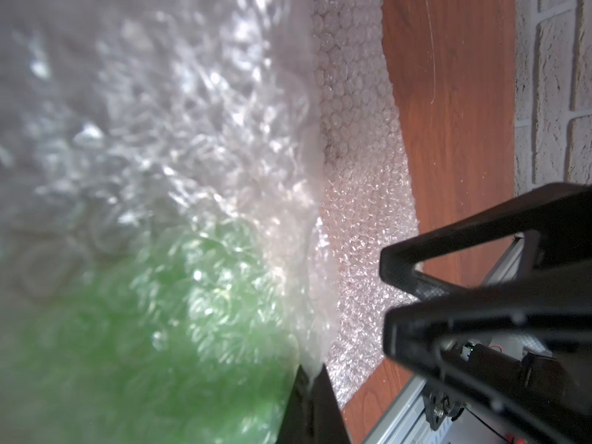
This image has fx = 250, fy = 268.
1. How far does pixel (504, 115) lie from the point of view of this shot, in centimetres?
35 cm
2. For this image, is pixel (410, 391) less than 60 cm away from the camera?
yep
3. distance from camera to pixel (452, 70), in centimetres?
26 cm
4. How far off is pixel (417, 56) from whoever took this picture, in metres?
0.22 m
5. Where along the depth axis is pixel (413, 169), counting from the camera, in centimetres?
23 cm
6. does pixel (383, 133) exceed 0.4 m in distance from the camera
nope
